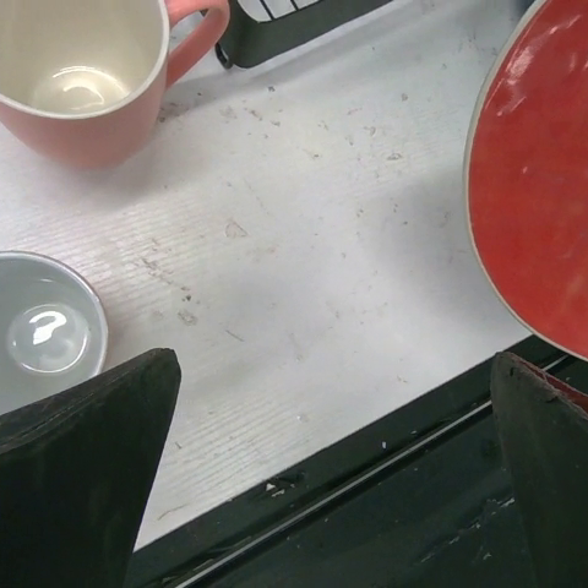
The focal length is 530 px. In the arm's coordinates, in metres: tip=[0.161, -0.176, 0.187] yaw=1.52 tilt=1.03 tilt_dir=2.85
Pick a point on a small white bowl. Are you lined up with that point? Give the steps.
Small white bowl: at (5, 346)
Spot straight below the gripper: (232, 356)
Error right in the image: about -0.116 m
Error up in the image: about 0.005 m
Image right, in the arm's axes = (cos(yaw), sin(yaw)) = (cos(1.52), sin(1.52)) = (0.051, 0.999)
Image up, in the arm's axes = (-sin(yaw), cos(yaw)) = (-0.999, 0.051)
Move = error right * image right + error up * image up = -0.116 * (0.051, 0.999) + 0.005 * (-0.999, 0.051) = (-0.011, -0.116) m
Goal = tip + move = (0.161, -0.176) + (-0.011, -0.116) = (0.150, -0.292) m
Distance to move = sqrt((-0.011)^2 + (-0.116)^2) = 0.117 m
Lined up (within 0.02 m)? 0.117 >= 0.02, so no
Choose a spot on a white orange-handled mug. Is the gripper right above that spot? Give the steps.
White orange-handled mug: at (70, 66)
Spot straight below the gripper: (232, 356)
Error right in the image: about -0.096 m
Error up in the image: about 0.161 m
Image right, in the arm's axes = (cos(yaw), sin(yaw)) = (cos(1.52), sin(1.52)) = (0.051, 0.999)
Image up, in the arm's axes = (-sin(yaw), cos(yaw)) = (-0.999, 0.051)
Move = error right * image right + error up * image up = -0.096 * (0.051, 0.999) + 0.161 * (-0.999, 0.051) = (-0.166, -0.088) m
Goal = tip + move = (0.161, -0.176) + (-0.166, -0.088) = (-0.005, -0.264) m
Distance to move = sqrt((-0.166)^2 + (-0.088)^2) = 0.188 m
Lined up (within 0.02 m)? 0.188 >= 0.02, so no
